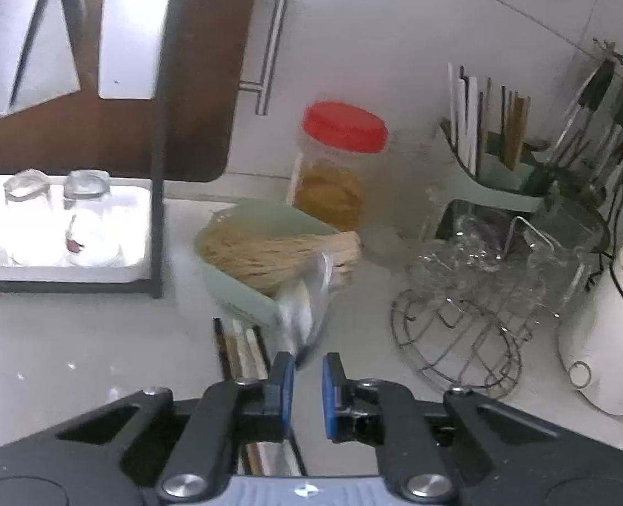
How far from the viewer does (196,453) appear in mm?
67

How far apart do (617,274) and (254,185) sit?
46.8cm

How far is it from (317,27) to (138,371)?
1.264ft

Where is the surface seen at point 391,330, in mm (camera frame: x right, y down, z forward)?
(85, 82, 430)

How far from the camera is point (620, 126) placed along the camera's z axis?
1.471ft

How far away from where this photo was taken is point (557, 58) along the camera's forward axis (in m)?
0.48

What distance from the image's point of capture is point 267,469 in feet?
0.92

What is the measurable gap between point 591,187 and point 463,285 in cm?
34.7

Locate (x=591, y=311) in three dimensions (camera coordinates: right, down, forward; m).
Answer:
(0.344, 0.068, 0.421)

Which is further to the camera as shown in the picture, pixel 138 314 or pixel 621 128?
pixel 621 128

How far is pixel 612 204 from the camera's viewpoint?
27.57 inches

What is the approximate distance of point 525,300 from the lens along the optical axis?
1.356ft

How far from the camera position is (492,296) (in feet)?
1.42

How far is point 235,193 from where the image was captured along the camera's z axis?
0.53 meters

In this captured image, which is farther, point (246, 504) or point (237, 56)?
point (237, 56)

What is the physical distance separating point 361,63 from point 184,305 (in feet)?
1.08

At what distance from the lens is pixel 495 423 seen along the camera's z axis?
0.270 ft

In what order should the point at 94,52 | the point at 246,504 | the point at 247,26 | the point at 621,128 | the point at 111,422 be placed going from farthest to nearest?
the point at 621,128
the point at 247,26
the point at 94,52
the point at 111,422
the point at 246,504

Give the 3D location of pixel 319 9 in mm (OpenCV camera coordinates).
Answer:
(9, -262, 391)

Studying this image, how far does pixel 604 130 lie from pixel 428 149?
0.961 ft

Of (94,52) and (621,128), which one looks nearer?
(94,52)

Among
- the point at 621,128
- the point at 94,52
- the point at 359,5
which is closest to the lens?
the point at 94,52

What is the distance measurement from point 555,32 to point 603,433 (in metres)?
0.54
